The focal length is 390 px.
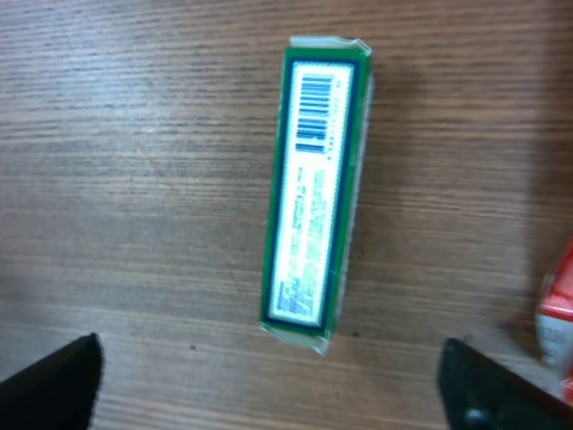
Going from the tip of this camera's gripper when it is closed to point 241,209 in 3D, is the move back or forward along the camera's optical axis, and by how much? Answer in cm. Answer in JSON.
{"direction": "forward", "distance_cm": 6.8}

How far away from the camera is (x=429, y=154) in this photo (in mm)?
146

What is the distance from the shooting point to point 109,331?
0.607 ft

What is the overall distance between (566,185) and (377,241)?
0.07 meters

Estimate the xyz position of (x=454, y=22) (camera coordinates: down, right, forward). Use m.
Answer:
(-0.068, 0.059, 0.137)

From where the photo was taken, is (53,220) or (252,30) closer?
(252,30)

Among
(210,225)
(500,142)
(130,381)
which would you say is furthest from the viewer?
(130,381)

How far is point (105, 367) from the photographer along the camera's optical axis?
189 millimetres

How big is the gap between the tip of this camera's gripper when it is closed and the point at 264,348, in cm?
8.1

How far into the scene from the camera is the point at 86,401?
8.6 cm

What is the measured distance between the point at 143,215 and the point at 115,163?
0.087 feet

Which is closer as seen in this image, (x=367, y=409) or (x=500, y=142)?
(x=500, y=142)

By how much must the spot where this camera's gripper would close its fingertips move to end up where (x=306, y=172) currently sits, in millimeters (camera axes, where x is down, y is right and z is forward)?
(-48, 10, 27)

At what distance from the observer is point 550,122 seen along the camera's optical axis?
0.452 ft

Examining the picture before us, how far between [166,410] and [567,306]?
0.18m

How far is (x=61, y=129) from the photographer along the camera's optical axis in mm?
170

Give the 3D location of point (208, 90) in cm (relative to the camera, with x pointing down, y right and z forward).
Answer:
(-5.1, -3.2, 15.6)

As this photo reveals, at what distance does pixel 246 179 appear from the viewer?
160 mm

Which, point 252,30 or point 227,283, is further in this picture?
point 227,283

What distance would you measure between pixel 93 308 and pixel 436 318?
0.16 m

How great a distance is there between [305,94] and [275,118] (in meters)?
0.04

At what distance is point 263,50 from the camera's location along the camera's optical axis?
14.9 centimetres

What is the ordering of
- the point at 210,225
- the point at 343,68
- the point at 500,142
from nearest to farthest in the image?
the point at 343,68 → the point at 500,142 → the point at 210,225

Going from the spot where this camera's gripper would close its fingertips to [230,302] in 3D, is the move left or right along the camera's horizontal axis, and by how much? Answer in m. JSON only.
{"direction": "left", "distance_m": 0.020}

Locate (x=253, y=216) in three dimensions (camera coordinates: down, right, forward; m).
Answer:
(0.001, -0.014, 0.162)

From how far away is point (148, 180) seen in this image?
0.17 metres

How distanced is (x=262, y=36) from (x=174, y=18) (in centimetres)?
3.7
